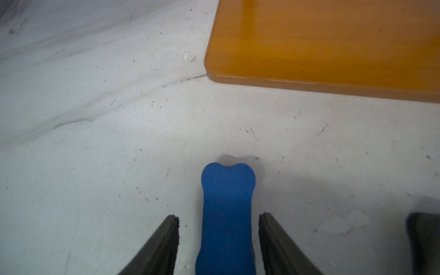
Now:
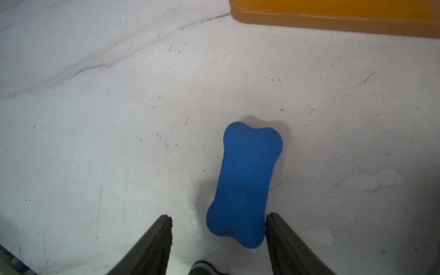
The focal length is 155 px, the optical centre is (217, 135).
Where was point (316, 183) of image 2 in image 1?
[295, 230]
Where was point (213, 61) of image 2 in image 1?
[193, 115]
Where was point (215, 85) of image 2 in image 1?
[195, 137]
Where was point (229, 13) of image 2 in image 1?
[206, 74]
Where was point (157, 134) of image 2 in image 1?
[137, 188]
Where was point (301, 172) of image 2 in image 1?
[281, 219]
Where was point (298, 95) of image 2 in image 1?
[270, 145]
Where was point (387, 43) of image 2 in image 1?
[334, 100]
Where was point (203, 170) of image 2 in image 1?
[185, 225]
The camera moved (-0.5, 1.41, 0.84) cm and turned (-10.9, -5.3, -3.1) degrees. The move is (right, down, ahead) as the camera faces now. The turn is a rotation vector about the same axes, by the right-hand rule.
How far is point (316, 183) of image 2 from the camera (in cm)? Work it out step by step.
Match in image 1: (295, 230)
Lens distortion: small, but non-square pixels can throw off triangulation
Depth by eye: about 10.8 cm
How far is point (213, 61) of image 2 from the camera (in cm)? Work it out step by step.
Match in image 1: (193, 115)
Lens distortion: small, but non-square pixels can throw off triangulation
Depth by eye: about 13.8 cm
